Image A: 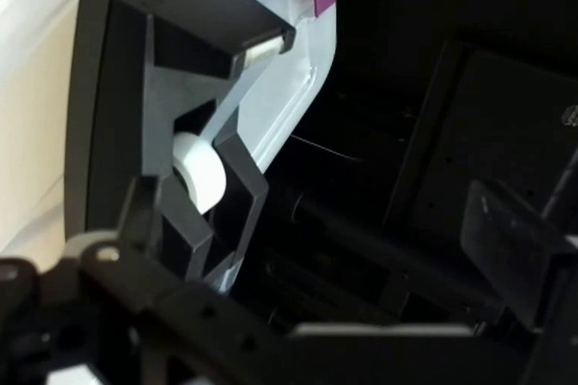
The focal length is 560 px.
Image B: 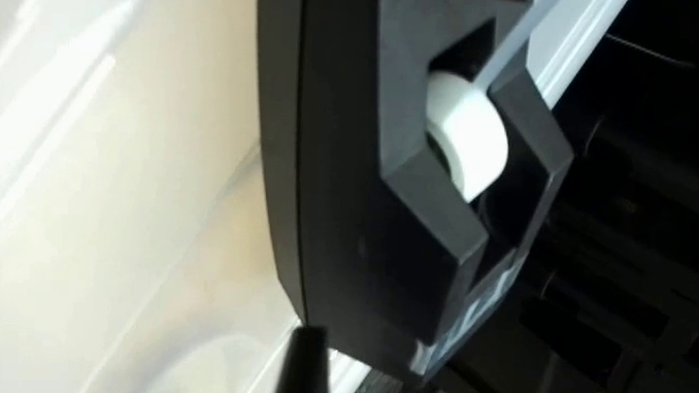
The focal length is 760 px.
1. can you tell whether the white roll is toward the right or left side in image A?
left
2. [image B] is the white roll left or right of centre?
right
